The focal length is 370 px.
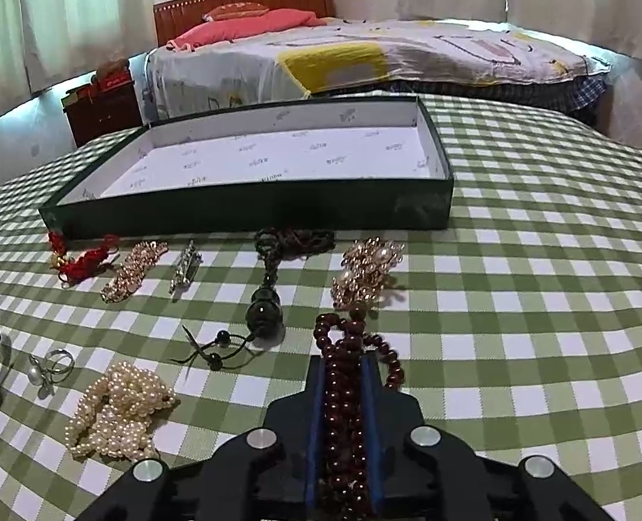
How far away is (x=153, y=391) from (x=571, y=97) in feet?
4.69

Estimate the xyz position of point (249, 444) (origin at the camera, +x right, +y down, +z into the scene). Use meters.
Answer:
(-0.016, 0.040, 0.072)

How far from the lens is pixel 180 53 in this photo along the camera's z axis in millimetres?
1457

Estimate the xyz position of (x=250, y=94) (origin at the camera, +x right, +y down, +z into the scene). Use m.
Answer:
(-0.142, -0.327, 0.670)

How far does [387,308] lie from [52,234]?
0.866 ft

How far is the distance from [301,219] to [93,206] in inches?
6.15

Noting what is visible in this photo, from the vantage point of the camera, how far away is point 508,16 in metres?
1.31

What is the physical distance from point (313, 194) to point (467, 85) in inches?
29.07

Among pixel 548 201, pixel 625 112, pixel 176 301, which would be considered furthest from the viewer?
pixel 625 112

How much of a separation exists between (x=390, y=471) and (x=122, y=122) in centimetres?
230.5

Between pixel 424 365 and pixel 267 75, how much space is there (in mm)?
587

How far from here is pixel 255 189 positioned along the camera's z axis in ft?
0.69

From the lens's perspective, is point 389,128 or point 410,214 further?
point 389,128

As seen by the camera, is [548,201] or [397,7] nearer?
[548,201]

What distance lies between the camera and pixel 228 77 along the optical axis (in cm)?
73.8

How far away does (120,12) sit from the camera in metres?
1.68

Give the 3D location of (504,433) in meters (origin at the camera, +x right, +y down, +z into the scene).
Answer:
(0.066, 0.062, 0.111)

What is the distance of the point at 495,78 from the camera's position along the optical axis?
0.78 m

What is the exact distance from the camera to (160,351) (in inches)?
6.34

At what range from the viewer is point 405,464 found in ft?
0.23

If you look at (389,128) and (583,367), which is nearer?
(583,367)

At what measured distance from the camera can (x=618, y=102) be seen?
3.472 ft

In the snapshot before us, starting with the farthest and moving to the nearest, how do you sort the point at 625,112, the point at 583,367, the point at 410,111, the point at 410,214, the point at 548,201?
the point at 625,112 → the point at 410,111 → the point at 548,201 → the point at 410,214 → the point at 583,367
